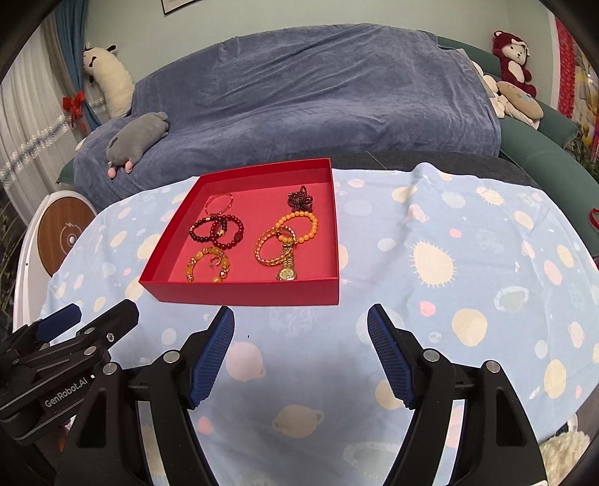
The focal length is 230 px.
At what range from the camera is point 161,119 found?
1.01 metres

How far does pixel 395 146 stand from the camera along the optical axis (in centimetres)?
80.6

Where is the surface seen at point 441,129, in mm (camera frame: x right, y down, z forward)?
(597, -520, 749)

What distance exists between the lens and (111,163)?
2.734 feet

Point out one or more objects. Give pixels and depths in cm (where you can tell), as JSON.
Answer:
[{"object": "shallow red box", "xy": [243, 294], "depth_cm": 22.8}, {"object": "yellow bead bracelet", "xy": [208, 265]}, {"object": "orange bead bracelet", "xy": [300, 226]}, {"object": "gold watch", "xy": [287, 271], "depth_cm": 26.8}]

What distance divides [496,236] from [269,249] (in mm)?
340

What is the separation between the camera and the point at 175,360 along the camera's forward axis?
0.07 meters

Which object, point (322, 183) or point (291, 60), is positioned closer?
point (322, 183)

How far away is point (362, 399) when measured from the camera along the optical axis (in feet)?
0.55

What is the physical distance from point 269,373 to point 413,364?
16.3 cm

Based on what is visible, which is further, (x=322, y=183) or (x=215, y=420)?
(x=322, y=183)

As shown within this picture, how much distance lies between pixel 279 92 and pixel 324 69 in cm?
26.9

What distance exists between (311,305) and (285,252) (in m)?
0.08

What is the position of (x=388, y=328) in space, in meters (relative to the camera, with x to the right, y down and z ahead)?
(0.038, 0.033, 0.092)

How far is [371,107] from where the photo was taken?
84.8 cm

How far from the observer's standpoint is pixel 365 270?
0.26m

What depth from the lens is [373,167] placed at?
0.42 metres
